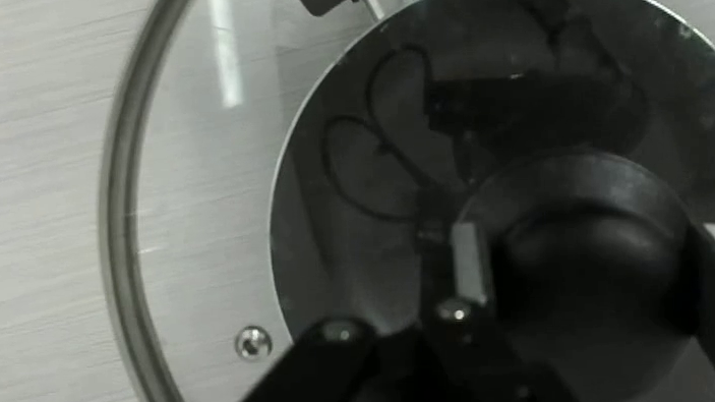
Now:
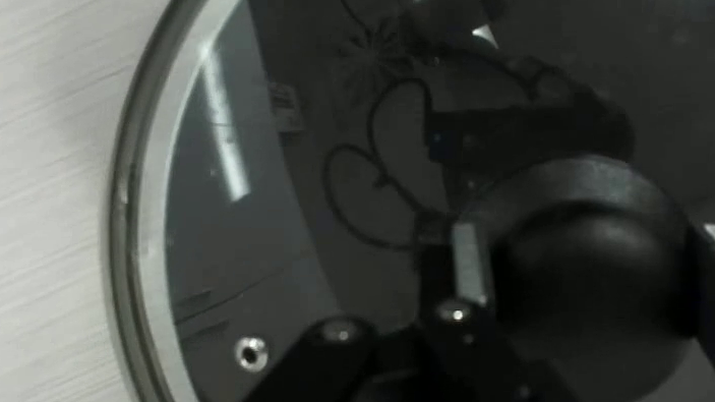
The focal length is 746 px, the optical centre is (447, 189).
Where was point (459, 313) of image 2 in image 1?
on the gripper
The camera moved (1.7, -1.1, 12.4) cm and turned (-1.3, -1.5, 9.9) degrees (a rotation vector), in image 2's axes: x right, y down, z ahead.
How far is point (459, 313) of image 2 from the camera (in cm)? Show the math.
Same point in image 1: it moves with the camera, so can't triangulate
Depth by eye ≈ 12.5 cm
